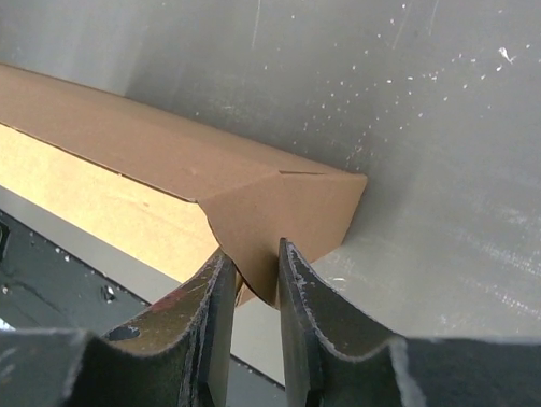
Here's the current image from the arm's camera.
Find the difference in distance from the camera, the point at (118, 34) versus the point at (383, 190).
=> Around 9.6 cm.
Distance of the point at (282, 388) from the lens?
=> Around 36.7 cm.
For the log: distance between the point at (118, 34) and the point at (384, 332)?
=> Around 44.0 cm.
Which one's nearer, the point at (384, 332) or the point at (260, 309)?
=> The point at (384, 332).
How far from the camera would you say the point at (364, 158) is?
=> Around 33.8 cm.
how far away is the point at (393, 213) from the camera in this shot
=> Around 33.0 cm.
